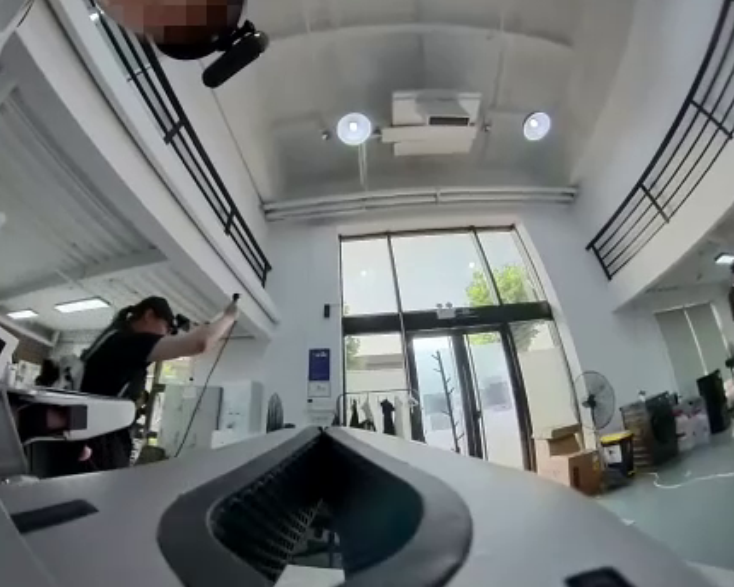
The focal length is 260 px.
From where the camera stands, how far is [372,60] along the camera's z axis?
3469mm

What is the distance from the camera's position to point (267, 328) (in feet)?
11.973

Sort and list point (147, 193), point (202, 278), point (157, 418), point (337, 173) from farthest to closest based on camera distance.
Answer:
1. point (337, 173)
2. point (157, 418)
3. point (202, 278)
4. point (147, 193)

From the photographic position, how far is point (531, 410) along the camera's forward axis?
134.80 inches

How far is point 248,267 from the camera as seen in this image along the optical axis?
2.995 meters

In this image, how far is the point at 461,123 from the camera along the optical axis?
3.398m

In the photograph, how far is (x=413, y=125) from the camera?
385.0 cm

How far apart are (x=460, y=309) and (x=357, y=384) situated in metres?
2.051

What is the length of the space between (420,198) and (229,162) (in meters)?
3.321

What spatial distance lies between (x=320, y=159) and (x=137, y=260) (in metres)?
3.976

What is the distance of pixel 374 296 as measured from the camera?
434.9 cm

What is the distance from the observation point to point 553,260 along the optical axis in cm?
432.4

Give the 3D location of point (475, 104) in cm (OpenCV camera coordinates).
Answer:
(181.7, -300.0, 355.9)

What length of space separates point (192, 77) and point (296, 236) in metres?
3.136

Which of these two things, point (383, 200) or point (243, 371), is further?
point (383, 200)

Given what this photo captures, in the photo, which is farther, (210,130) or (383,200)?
(383,200)

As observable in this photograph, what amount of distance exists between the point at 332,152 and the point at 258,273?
9.390 ft

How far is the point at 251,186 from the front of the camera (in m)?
4.044

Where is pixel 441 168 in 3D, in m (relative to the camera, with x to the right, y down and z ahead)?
(1.620, -2.646, 5.184)

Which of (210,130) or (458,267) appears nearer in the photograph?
(210,130)

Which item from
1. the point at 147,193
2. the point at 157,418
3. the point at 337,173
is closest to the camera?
the point at 147,193

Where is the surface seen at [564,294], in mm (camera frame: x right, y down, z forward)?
(3391, 0, 3985)

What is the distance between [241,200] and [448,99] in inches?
143.38
